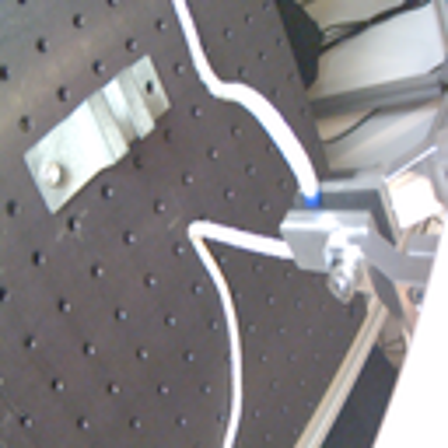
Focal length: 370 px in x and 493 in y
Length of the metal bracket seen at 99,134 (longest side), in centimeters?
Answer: around 8.8 cm
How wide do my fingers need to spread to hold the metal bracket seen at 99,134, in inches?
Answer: around 1.3 in
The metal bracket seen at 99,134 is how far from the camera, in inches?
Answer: around 7.3 in
